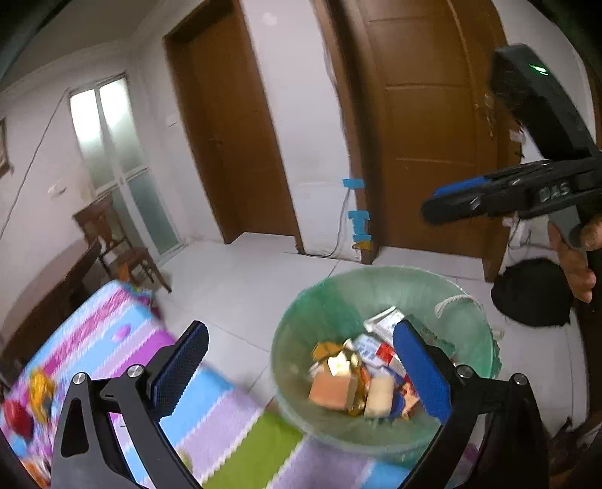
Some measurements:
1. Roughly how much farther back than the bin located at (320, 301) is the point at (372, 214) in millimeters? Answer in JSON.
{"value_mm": 911}
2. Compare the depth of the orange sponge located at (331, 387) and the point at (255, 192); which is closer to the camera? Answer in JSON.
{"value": "orange sponge located at (331, 387)"}
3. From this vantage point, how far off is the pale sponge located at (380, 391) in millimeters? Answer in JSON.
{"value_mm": 208}
